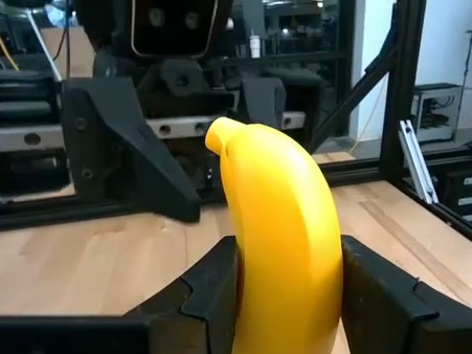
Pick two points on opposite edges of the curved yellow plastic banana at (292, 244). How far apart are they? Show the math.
True span ~ 2.6 cm
Edges: (240, 250), (339, 239)
Apparent span = sqrt((339 - 240)**2 + (250 - 239)**2) = 100 px
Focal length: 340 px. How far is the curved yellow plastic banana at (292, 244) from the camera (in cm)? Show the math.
Depth = focal length * true span / apparent span = 340 * 2.6 / 100 = 8.8 cm
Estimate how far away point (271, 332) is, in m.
0.09
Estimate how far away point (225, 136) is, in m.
0.11
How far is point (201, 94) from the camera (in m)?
0.20
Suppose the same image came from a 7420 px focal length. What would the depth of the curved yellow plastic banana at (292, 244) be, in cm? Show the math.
Depth = focal length * true span / apparent span = 7420 * 2.6 / 100 = 192.9 cm
